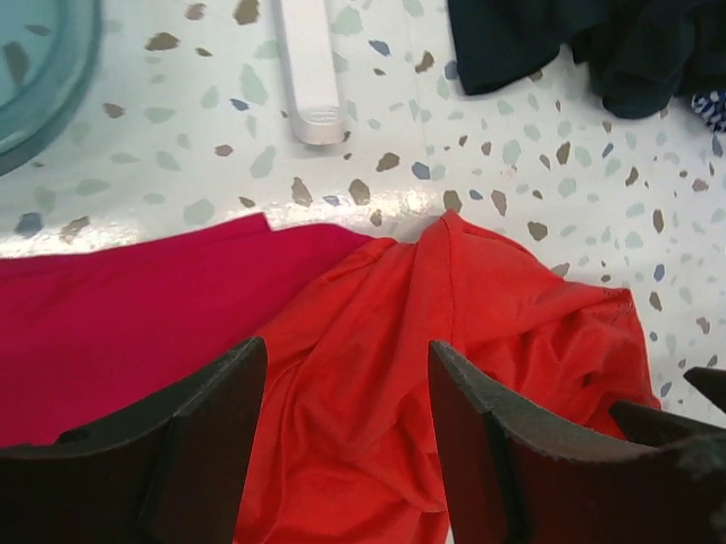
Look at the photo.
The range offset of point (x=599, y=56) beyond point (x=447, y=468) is 0.216 meters.
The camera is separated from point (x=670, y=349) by 0.392 meters.
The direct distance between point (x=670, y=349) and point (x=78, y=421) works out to 0.456 meters.
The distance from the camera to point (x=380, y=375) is 0.258 meters.
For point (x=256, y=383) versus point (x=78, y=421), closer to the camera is point (x=256, y=383).
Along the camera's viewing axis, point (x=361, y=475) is 0.260 meters out.
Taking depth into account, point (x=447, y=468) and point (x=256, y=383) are 0.061 meters apart.
